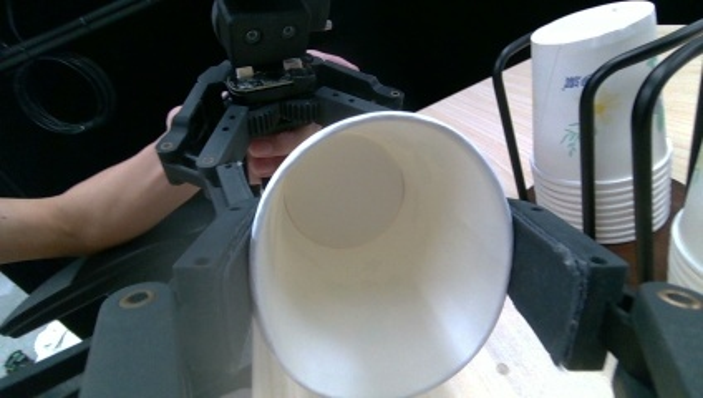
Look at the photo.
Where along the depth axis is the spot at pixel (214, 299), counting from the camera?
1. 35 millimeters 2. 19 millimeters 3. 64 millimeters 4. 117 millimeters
3. 64 millimeters
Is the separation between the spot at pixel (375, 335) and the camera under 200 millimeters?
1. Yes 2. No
1. Yes
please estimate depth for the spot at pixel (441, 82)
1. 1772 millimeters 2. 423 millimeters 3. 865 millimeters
3. 865 millimeters
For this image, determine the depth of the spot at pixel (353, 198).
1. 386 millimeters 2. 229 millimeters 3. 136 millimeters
3. 136 millimeters
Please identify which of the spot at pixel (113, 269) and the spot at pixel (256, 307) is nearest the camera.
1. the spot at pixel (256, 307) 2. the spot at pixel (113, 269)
1. the spot at pixel (256, 307)
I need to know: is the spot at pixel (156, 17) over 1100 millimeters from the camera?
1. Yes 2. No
2. No
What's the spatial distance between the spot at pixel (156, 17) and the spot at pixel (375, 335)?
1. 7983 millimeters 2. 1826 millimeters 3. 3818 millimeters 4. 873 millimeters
4. 873 millimeters
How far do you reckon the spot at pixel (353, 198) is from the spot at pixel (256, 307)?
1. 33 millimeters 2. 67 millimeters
2. 67 millimeters
